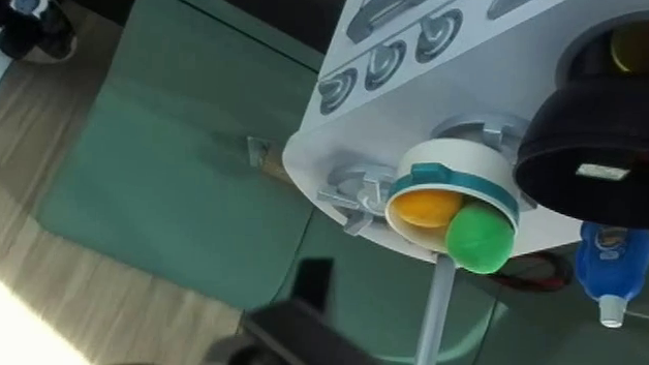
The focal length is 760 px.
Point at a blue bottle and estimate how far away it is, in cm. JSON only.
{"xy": [613, 261], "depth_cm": 73.2}
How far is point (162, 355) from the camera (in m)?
2.18
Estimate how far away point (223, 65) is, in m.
2.39
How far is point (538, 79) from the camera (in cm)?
66.3
